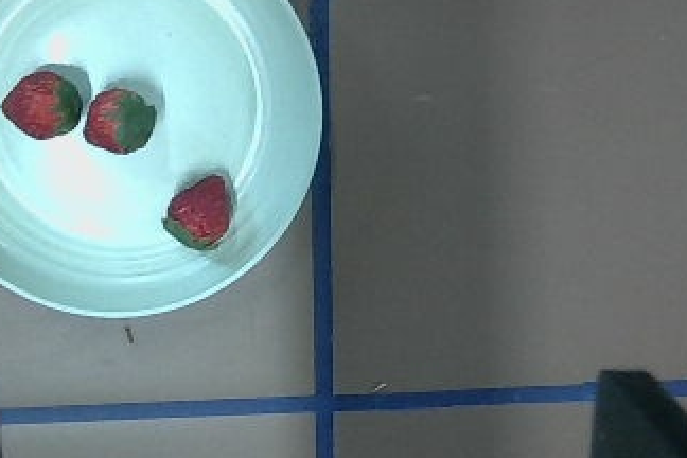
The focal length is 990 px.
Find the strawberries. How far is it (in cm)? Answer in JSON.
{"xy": [41, 104], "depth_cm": 45.3}
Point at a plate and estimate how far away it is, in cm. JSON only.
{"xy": [164, 3], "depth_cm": 46.9}
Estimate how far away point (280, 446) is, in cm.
53.4
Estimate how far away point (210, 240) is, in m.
0.472
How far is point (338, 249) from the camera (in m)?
0.505
